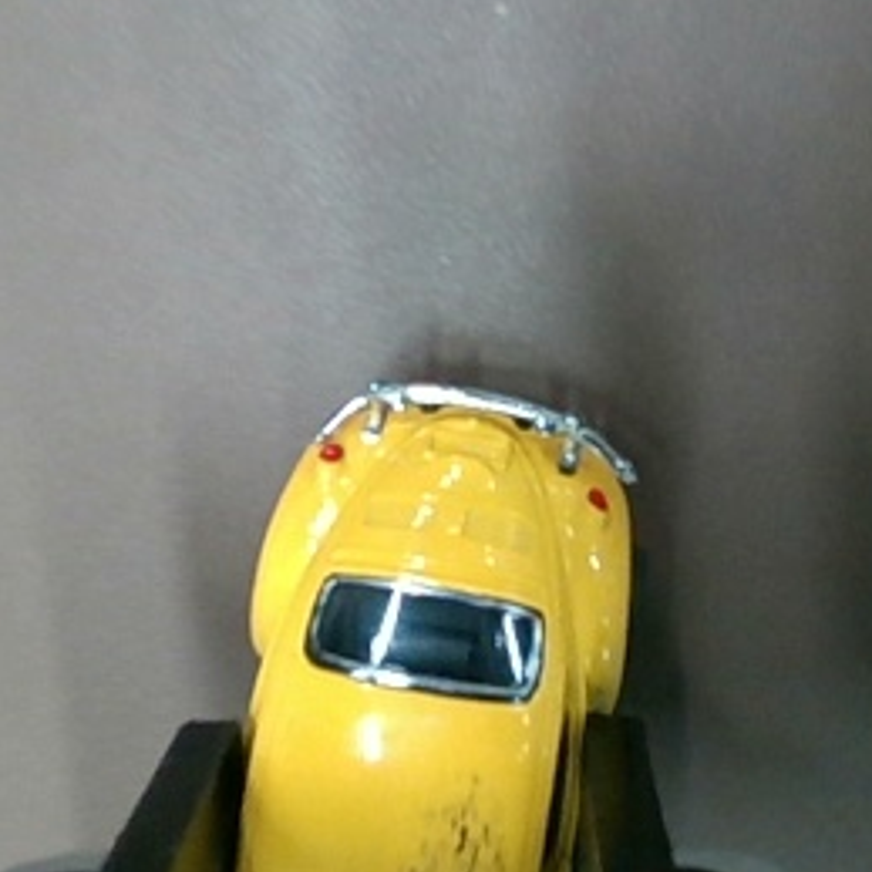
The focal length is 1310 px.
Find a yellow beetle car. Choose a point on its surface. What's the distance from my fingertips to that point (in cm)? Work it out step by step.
Where the fingertips would meet: pixel (406, 790), depth ≈ 16.4 cm
Yellow beetle car: pixel (446, 550), depth ≈ 14.9 cm
Ahead = object depth − fingertip depth = 14.9 − 16.4 = -1.5 cm
Right of the fingertips ≈ 0.6 cm
Down from the fingertips ≈ -3.3 cm
Total distance = √(ahead² + right² + down²) = √((-1.5)² + 0.6² + (-3.3)²) = 3.7 cm
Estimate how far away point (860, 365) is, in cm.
17.4
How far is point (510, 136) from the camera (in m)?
0.175
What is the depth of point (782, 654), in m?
0.180
